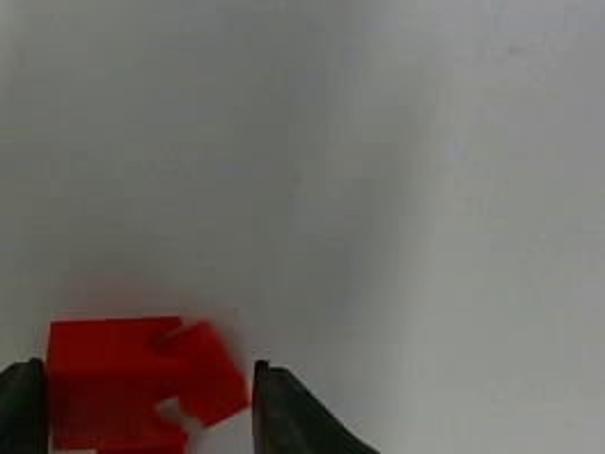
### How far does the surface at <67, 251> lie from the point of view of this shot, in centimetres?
14.6cm

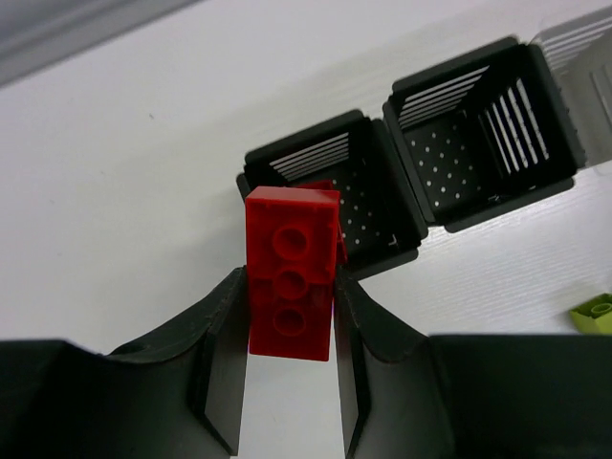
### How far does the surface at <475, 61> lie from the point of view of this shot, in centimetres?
19.4cm

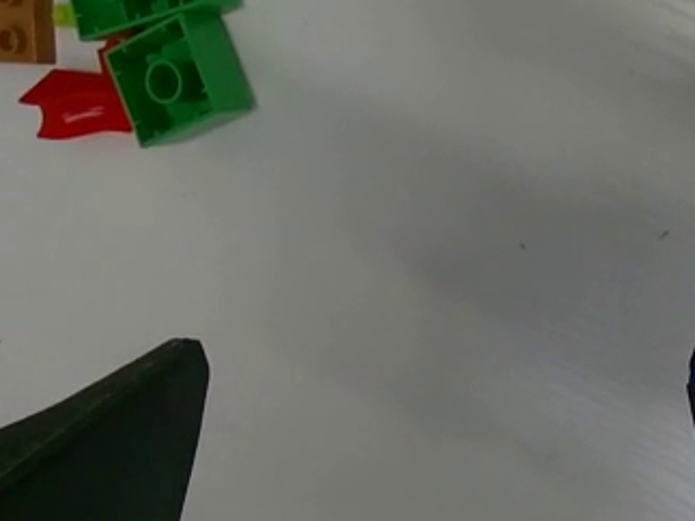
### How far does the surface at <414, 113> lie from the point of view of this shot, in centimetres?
25.2cm

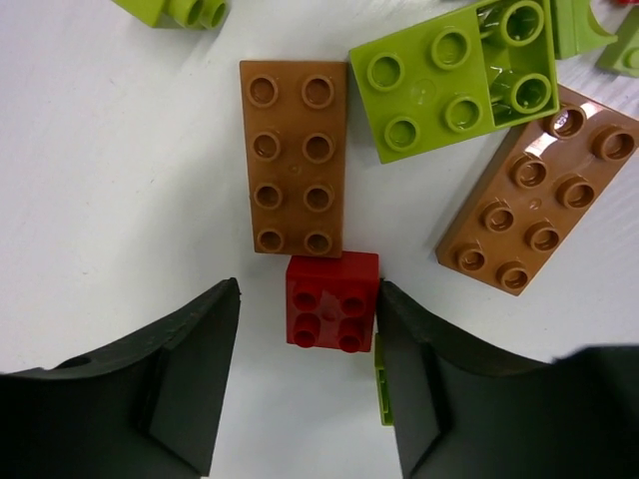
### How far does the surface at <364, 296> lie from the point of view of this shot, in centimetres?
13.0cm

